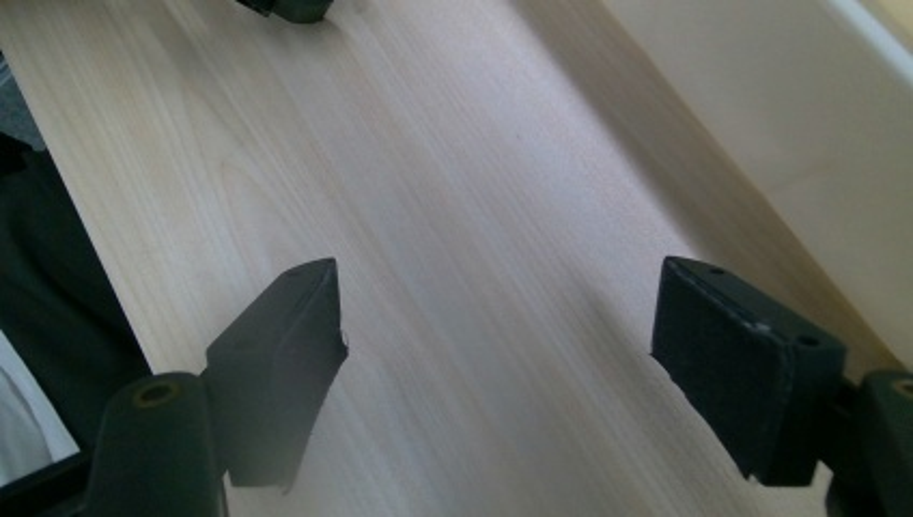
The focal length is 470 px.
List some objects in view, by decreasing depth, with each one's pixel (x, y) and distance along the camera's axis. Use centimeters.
- black plastic object: [759, 373], 8.4 cm
- black plastic object: [268, 375], 7.9 cm
- black plastic object: [156, 453], 6.5 cm

